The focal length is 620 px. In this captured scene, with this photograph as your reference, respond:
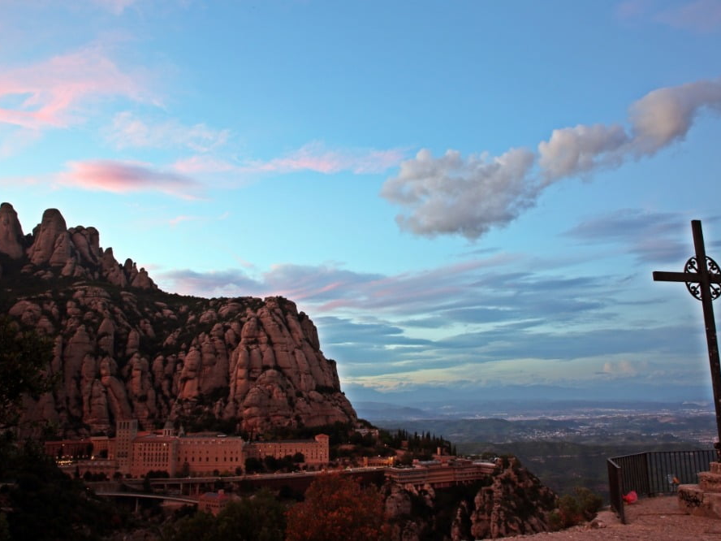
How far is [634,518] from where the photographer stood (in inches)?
603

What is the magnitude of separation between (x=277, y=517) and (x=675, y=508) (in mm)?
28480

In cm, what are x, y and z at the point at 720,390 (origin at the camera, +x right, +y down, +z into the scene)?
(959, 319, 1649)

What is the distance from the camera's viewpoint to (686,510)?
51.2ft

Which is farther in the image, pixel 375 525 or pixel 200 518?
pixel 200 518

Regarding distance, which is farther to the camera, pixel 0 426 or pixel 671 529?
pixel 0 426

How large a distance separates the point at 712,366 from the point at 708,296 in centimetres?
194

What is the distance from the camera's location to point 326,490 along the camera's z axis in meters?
22.6

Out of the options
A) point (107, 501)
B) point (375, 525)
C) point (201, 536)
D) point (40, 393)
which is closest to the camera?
point (40, 393)

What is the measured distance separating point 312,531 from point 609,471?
404 inches

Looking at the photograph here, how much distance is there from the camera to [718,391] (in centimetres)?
1644

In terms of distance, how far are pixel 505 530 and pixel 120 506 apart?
49.5 m

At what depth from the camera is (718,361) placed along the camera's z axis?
1685 cm

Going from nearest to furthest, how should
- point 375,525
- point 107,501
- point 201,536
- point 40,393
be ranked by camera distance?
point 40,393
point 375,525
point 201,536
point 107,501

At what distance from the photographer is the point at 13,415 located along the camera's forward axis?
18.2 metres

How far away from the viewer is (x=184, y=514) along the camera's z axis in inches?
3094

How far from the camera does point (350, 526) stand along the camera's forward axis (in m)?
21.5

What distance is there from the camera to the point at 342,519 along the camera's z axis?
69.8 feet

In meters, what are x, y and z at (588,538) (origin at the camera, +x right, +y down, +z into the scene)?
(4.86, 5.70, 13.21)

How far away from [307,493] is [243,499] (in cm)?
1808

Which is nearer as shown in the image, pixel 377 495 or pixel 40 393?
pixel 40 393

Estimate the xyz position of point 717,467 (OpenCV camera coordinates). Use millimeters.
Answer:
(9026, 4977, 15662)

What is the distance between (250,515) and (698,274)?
28.8 m
